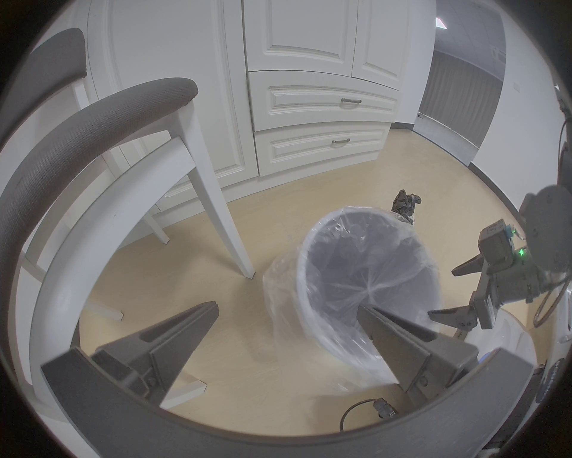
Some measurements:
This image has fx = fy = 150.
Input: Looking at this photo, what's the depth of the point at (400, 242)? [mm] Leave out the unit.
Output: 211
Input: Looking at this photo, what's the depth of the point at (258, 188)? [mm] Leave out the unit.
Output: 638
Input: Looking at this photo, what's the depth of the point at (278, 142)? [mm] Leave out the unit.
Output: 509
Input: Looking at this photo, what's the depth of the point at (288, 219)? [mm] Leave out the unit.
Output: 562
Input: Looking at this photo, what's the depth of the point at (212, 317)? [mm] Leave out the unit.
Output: 85
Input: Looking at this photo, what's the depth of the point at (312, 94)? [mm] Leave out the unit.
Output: 406
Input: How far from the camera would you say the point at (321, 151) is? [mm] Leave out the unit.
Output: 630
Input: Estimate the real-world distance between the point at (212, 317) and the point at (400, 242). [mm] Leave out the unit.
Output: 264
